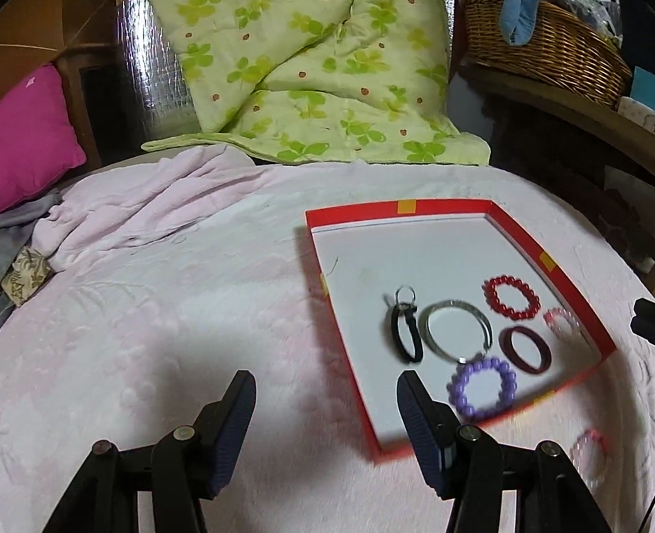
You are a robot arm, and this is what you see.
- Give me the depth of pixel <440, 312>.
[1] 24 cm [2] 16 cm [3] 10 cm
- [1] 24 cm
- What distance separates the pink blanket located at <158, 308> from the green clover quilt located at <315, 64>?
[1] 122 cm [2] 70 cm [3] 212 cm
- [2] 70 cm
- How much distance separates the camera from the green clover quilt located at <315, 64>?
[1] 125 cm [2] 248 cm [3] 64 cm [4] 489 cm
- [3] 64 cm
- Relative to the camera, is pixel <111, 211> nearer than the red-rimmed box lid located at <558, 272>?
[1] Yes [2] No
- [2] No
